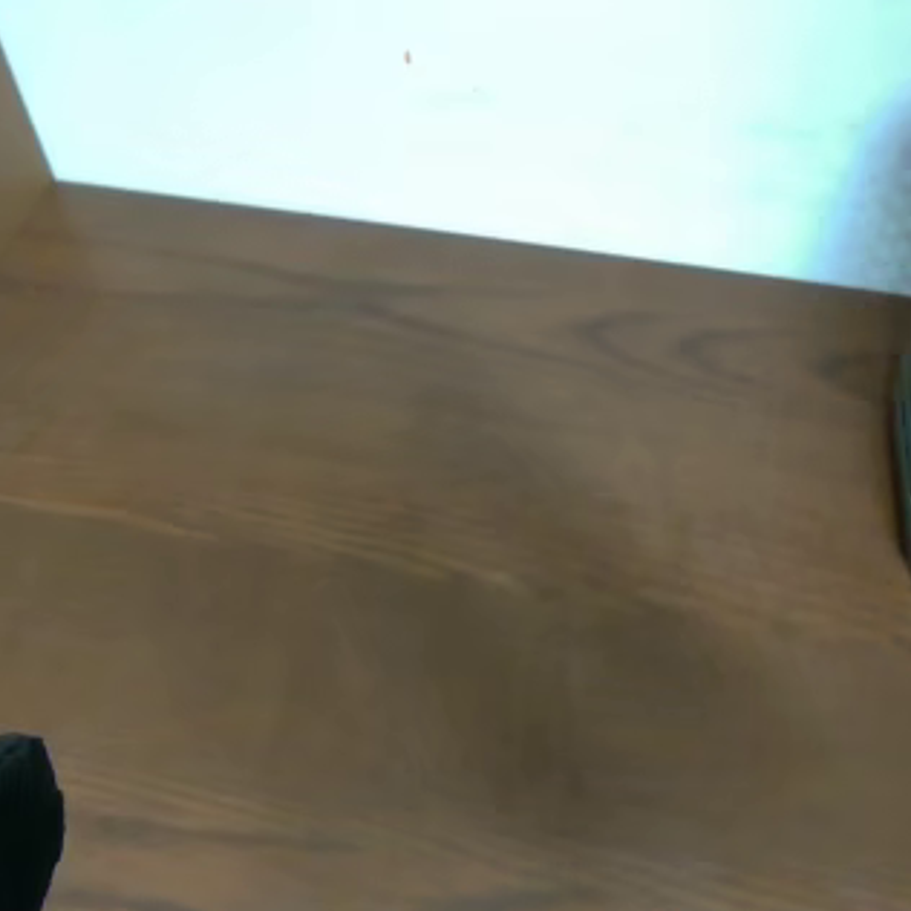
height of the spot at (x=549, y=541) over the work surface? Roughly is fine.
0cm

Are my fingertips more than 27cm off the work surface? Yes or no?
yes

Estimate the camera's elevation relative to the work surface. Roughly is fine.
57cm

